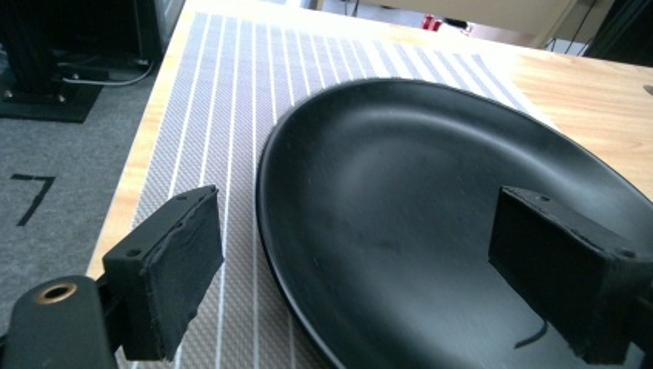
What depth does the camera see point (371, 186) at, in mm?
approx. 174 mm
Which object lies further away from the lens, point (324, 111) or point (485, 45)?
point (485, 45)
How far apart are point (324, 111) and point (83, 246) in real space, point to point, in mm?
approx. 831 mm
